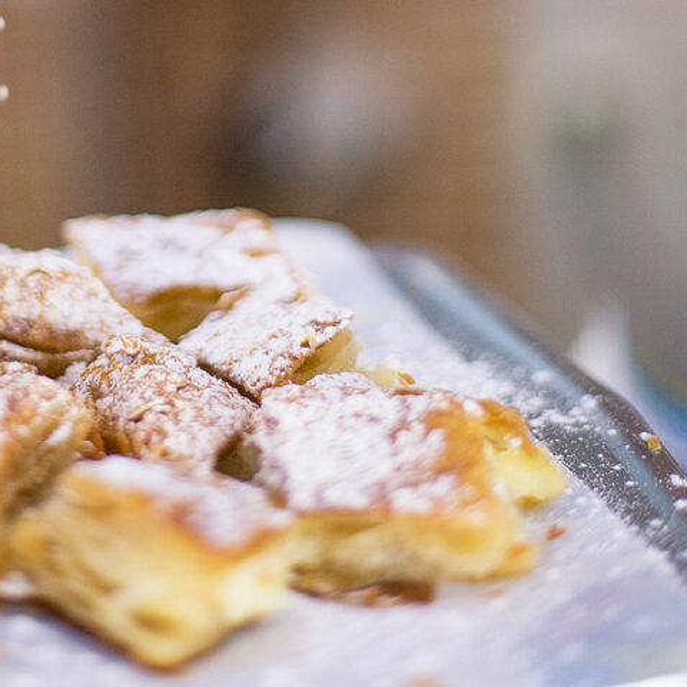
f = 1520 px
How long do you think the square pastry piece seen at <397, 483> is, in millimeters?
About 66 mm.
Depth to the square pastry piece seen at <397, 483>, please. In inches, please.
Around 12.5 in.
